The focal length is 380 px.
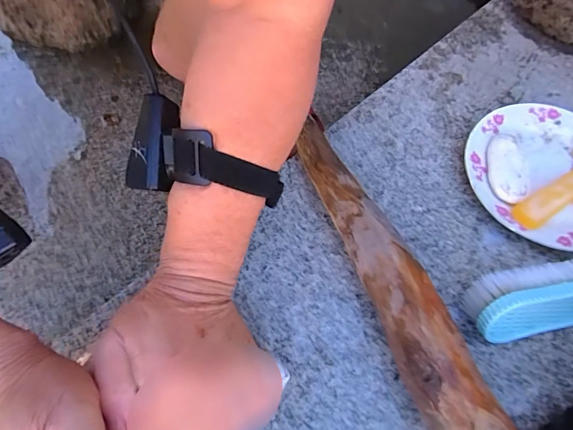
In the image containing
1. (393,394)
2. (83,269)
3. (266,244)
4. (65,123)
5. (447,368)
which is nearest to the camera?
(447,368)

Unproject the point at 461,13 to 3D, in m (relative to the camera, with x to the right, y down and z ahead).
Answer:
(0.294, -0.334, 0.628)

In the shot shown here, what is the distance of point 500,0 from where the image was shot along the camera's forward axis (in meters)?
0.518

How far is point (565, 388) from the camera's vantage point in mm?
287

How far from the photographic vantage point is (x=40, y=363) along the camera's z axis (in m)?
0.226

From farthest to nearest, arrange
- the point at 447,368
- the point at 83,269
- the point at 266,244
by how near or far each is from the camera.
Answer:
the point at 83,269 → the point at 266,244 → the point at 447,368

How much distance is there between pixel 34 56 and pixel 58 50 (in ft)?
0.112

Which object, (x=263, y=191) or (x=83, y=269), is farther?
(x=83, y=269)

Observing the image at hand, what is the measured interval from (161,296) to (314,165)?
0.182m

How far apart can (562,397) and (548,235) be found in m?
0.141

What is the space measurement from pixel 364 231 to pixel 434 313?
0.086 m

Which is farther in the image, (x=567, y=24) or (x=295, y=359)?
(x=567, y=24)

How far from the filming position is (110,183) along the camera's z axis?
485 millimetres

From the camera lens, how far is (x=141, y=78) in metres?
0.566

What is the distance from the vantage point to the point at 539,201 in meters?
0.335

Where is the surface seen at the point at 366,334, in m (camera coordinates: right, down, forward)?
(0.069, 0.101, 0.313)

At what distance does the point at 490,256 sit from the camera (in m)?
0.342

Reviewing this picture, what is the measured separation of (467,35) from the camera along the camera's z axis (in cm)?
48.8

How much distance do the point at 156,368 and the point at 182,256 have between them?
7.4cm

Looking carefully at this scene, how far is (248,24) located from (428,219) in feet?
0.775

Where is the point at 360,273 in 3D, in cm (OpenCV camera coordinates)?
(6.2, 4.8, 30.9)

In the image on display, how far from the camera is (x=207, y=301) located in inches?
10.57

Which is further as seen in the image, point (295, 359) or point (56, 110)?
point (56, 110)
